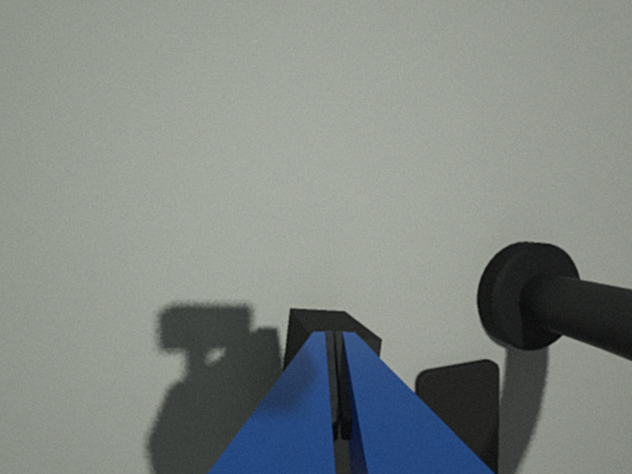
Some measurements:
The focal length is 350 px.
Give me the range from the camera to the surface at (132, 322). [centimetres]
22.4 cm from the camera.
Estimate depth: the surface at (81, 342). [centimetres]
About 21.7 cm.
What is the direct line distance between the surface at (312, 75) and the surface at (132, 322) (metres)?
0.202 m
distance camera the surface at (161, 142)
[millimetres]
Estimated at 224 mm.
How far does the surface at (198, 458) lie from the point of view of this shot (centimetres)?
Estimated at 24.0 cm.
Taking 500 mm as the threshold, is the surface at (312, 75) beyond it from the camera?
no
